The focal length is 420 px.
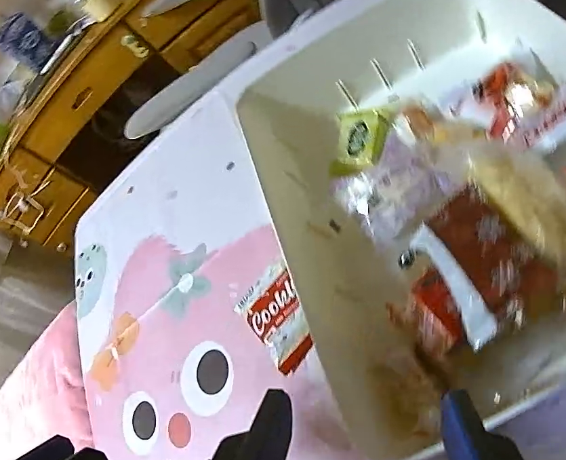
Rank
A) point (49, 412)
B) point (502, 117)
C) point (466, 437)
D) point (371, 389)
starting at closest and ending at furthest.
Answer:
point (466, 437), point (371, 389), point (502, 117), point (49, 412)

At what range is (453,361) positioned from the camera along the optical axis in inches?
7.86

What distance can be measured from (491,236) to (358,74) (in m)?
0.234

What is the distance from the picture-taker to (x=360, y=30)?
0.333 meters

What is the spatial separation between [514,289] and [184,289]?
334 mm

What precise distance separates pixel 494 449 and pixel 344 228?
0.878ft

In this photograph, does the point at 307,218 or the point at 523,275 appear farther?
the point at 307,218

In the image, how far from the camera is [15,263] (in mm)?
1373

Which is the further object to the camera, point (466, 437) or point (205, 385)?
point (205, 385)

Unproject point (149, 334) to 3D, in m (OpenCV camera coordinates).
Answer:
(-0.152, 0.110, 0.436)

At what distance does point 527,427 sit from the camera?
0.671ft

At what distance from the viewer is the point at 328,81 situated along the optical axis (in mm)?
368

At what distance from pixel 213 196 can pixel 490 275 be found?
13.29 inches

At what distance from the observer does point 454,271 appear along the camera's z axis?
7.58 inches

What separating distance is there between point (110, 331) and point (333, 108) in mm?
371

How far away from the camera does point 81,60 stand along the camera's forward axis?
1022mm

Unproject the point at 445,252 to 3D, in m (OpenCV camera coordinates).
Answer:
(0.082, 0.011, 0.199)

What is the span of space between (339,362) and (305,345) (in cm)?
9.8

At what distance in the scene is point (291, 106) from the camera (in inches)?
14.99

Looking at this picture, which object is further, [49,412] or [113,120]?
[113,120]

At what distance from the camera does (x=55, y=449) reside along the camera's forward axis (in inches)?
8.31

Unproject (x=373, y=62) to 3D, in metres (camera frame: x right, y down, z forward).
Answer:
(0.077, -0.158, 0.360)

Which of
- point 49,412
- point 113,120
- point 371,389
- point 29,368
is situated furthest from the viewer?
point 113,120
